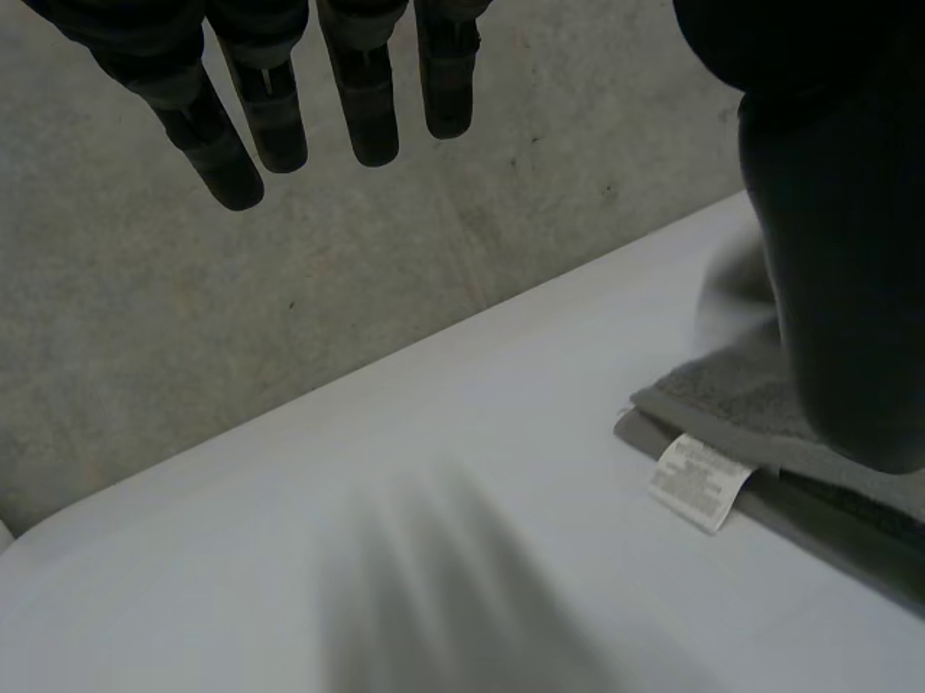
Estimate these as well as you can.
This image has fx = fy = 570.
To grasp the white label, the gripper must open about 0.041 m.
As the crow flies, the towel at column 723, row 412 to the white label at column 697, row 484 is 0.044 m.
